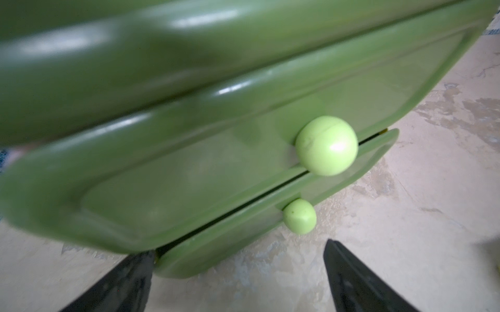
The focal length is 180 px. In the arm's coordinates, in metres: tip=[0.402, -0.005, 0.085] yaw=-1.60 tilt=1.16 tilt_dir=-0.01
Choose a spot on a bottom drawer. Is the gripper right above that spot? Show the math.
Bottom drawer: pixel (243, 243)
Spot straight below the gripper: (246, 269)
Gap right in the picture ≈ -0.001 m
Gap up in the picture ≈ 0.015 m
Picture right, in the arm's axes = (cos(yaw), sin(yaw)) = (cos(-1.60), sin(-1.60)) = (-0.029, -1.000)
Picture up, in the arm's axes = (-sin(yaw), cos(yaw)) = (1.000, -0.029)
Move = gap right · picture right + gap up · picture up = -0.001 · (-0.029, -1.000) + 0.015 · (1.000, -0.029) = (0.015, 0.001) m
New position = tip + move = (0.402, -0.005) + (0.015, 0.001) = (0.417, -0.004) m
Length of the move = √(0.015² + 0.001²) = 0.015 m
Lined up (within 0.02 m)? 0.015 < 0.02, so yes
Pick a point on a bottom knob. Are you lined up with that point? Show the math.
Bottom knob: pixel (299, 216)
Spot straight below the gripper: (246, 269)
Gap right in the picture ≈ 0.039 m
Gap up in the picture ≈ 0.023 m
Picture right, in the arm's axes = (cos(yaw), sin(yaw)) = (cos(-1.60), sin(-1.60)) = (-0.029, -1.000)
Picture up, in the arm's axes = (-sin(yaw), cos(yaw)) = (1.000, -0.029)
Move = gap right · picture right + gap up · picture up = 0.039 · (-0.029, -1.000) + 0.023 · (1.000, -0.029) = (0.022, -0.040) m
New position = tip + move = (0.402, -0.005) + (0.022, -0.040) = (0.424, -0.045) m
Length of the move = √(0.022² + (-0.040)²) = 0.046 m
Lined up (within 0.02 m)? 0.046 ≥ 0.02, so no
